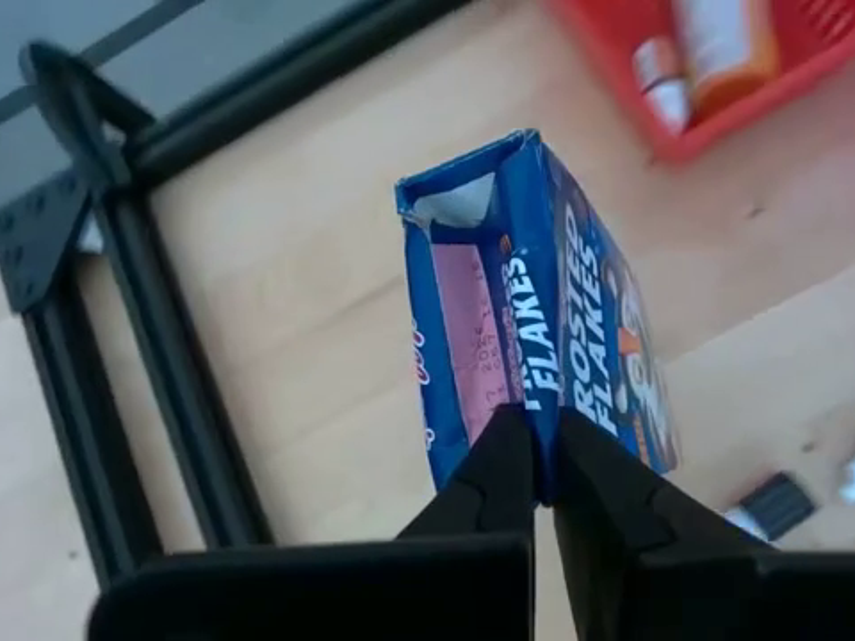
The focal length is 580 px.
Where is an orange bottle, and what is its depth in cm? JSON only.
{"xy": [725, 25], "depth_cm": 22.9}
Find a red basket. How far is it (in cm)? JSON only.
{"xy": [825, 27], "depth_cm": 25.5}
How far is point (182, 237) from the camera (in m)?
0.301
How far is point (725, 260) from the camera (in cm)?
25.0
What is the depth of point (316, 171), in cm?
29.3
